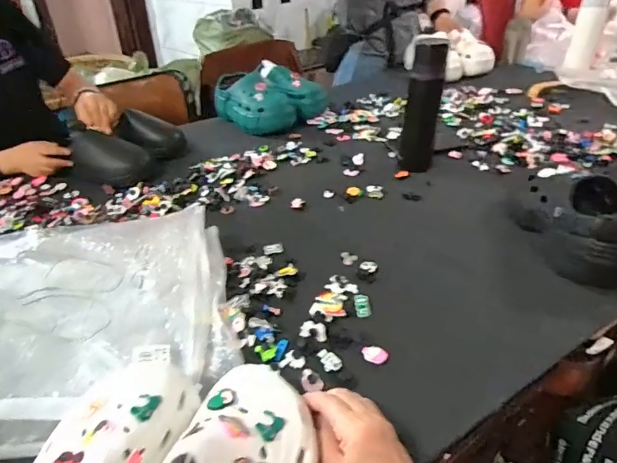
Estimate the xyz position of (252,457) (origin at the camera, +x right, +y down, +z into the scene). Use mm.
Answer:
(-45, 176, 332)

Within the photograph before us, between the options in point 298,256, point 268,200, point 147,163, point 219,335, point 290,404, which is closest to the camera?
point 290,404

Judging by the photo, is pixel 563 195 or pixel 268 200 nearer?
pixel 563 195

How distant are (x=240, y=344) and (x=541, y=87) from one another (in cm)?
113.5

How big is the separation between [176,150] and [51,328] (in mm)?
588

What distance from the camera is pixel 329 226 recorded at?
760 mm

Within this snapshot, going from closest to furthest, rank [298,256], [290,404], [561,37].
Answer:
[290,404] < [298,256] < [561,37]

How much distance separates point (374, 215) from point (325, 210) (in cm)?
8.6

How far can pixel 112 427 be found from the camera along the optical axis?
1.097 ft

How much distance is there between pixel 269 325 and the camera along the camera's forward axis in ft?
1.80

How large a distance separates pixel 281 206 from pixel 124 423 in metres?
0.53

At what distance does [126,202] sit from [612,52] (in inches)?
69.36

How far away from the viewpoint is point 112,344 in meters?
0.49

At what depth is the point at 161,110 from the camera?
148.1cm

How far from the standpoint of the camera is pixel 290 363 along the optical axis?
0.51 metres

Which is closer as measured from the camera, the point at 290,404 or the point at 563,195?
the point at 290,404

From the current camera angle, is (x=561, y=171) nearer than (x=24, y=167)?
Yes

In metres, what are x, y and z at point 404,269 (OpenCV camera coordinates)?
(0.141, 0.058, 0.687)

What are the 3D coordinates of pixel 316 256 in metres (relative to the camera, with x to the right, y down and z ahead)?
(0.010, 0.039, 0.686)

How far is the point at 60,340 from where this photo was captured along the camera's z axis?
20.35 inches

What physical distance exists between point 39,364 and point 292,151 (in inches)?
27.22

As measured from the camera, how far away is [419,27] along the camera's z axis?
1.62 meters

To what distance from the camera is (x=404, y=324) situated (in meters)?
0.62
